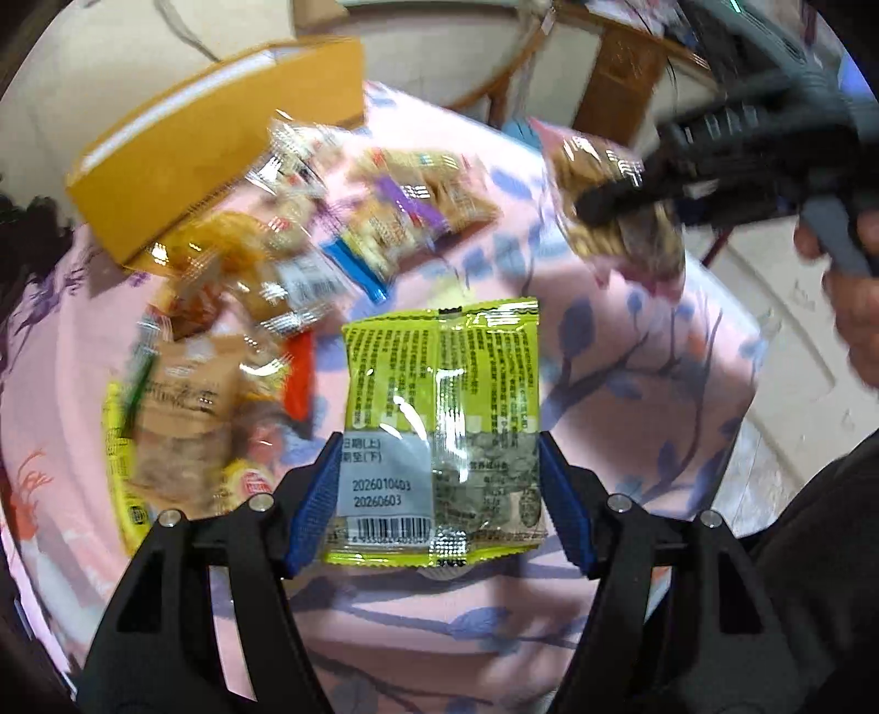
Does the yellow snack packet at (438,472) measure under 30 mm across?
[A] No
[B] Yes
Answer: [A]
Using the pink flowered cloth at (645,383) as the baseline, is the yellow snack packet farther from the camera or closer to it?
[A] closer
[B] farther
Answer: [A]
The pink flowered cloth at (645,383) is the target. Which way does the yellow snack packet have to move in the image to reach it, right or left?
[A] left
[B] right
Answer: [B]
